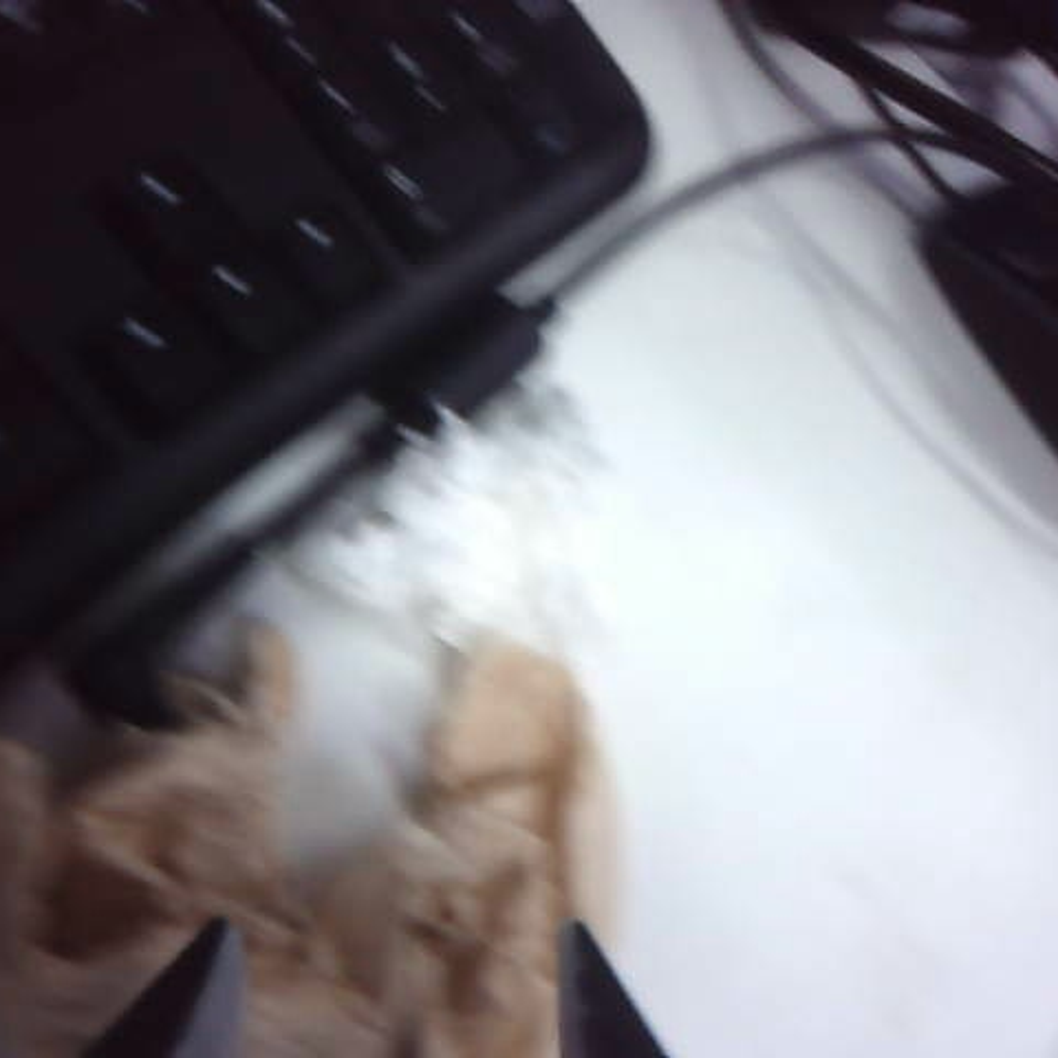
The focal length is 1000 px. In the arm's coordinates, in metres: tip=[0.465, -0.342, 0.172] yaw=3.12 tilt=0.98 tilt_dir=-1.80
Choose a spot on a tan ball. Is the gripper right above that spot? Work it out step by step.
Tan ball: pixel (435, 862)
Where the gripper would land: (306, 956)
Gap right in the image ≈ 0.019 m
Gap up in the image ≈ 0.013 m
Image right, in the arm's axes = (cos(yaw), sin(yaw)) = (cos(3.12), sin(3.12)) = (-1.000, 0.022)
Image up, in the arm's axes = (-sin(yaw), cos(yaw)) = (-0.022, -1.000)
Move = gap right · image right + gap up · image up = 0.019 · (-1.000, 0.022) + 0.013 · (-0.022, -1.000) = (-0.019, -0.013) m
New position = tip + move = (0.465, -0.342) + (-0.019, -0.013) = (0.446, -0.355) m
Distance to move = √((-0.019)² + (-0.013)²) = 0.023 m
Lined up (within 0.02 m)? 0.023 ≥ 0.02, so no
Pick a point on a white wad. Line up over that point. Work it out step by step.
White wad: pixel (466, 508)
Where the gripper would land: (306, 956)
Gap right in the image ≈ 0.017 m
Gap up in the image ≈ 0.070 m
Image right, in the arm's axes = (cos(yaw), sin(yaw)) = (cos(3.12), sin(3.12)) = (-1.000, 0.022)
Image up, in the arm's axes = (-sin(yaw), cos(yaw)) = (-0.022, -1.000)
Move = gap right · image right + gap up · image up = 0.017 · (-1.000, 0.022) + 0.070 · (-0.022, -1.000) = (-0.019, -0.070) m
New position = tip + move = (0.465, -0.342) + (-0.019, -0.070) = (0.446, -0.412) m
Distance to move = √((-0.019)² + (-0.070)²) = 0.073 m
Lined up to begin with (within 0.02 m)? 0.073 ≥ 0.02, so no
